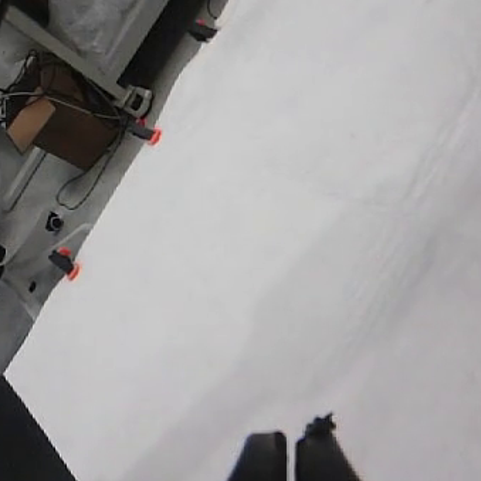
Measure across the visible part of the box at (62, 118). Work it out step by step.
Actual size ≈ 30.6 cm
Edge pixels: (44, 147), (85, 83)
Size in the image = √((85 - 44)² + (147 - 83)²) = 76 px
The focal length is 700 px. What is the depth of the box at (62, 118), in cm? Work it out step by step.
Distance from the camera = focal length × actual size / size in the image = 700 × 30.6 / 76 = 281.8 cm
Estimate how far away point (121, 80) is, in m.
2.837
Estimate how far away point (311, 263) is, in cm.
50.8
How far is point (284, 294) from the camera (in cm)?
51.5
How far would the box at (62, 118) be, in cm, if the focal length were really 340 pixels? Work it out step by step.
Distance from the camera = focal length × actual size / size in the image = 340 × 30.6 / 76 = 136.9 cm
